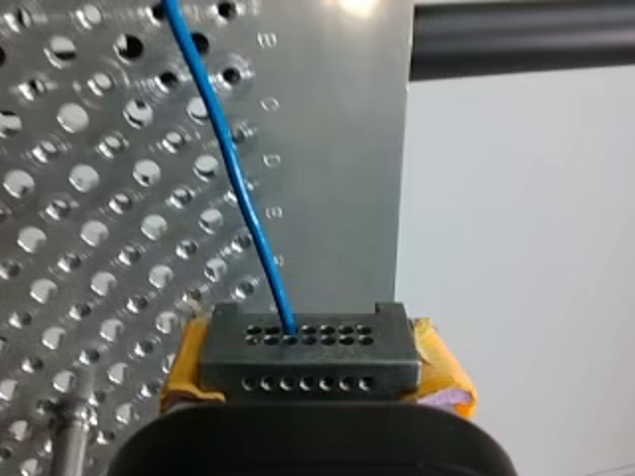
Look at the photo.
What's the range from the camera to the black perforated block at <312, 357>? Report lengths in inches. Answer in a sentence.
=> The black perforated block at <312, 357> lies at roughly 4.2 in from the camera.
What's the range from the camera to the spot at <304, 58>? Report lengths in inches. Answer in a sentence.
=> The spot at <304, 58> lies at roughly 7.8 in from the camera.
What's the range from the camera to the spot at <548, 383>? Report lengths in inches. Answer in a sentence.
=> The spot at <548, 383> lies at roughly 49.3 in from the camera.
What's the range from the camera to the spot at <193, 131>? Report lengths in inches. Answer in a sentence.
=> The spot at <193, 131> lies at roughly 7.8 in from the camera.
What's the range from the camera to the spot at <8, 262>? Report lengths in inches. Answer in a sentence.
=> The spot at <8, 262> lies at roughly 8.0 in from the camera.
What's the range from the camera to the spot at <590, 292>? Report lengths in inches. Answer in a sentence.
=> The spot at <590, 292> lies at roughly 45.8 in from the camera.
